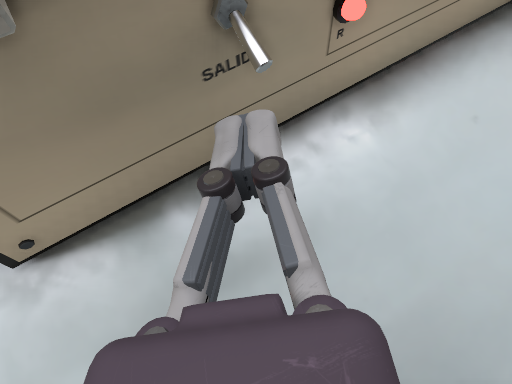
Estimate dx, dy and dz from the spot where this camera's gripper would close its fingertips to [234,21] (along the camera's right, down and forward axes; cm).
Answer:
(-0.7, -5.9, 2.0)

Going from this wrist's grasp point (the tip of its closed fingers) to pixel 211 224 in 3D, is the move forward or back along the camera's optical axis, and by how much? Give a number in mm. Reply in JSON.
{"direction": "back", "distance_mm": 36}

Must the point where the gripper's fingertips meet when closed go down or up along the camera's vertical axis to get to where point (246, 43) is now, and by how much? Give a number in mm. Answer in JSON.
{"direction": "up", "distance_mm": 49}

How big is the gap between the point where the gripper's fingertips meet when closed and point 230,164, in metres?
0.02

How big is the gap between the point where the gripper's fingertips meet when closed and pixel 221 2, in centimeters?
6.9

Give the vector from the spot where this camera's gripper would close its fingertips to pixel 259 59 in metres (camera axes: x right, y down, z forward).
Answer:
(0.004, -0.042, 0.018)

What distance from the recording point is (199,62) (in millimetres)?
166

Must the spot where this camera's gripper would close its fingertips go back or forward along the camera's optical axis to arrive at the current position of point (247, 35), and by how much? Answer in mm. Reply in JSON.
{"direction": "forward", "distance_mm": 18}

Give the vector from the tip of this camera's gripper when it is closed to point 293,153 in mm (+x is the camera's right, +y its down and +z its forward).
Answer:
(30, -12, 114)

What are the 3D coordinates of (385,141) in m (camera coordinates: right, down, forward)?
(0.097, -0.038, 0.252)

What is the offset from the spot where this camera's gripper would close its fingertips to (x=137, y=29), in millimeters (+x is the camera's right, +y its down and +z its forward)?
(-46, -51, 9)

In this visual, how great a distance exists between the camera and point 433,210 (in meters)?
0.24

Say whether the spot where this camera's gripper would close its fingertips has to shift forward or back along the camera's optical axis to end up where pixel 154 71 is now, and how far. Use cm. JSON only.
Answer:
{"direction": "forward", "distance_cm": 2.7}

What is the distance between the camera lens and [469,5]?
0.27 metres

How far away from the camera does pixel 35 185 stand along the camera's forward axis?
0.17m

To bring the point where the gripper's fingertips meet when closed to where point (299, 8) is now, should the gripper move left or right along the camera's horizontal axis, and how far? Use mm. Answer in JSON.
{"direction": "right", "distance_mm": 26}

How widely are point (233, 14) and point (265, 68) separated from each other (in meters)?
0.03

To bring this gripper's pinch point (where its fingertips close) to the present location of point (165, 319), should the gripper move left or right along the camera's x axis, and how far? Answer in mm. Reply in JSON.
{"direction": "left", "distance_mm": 17}
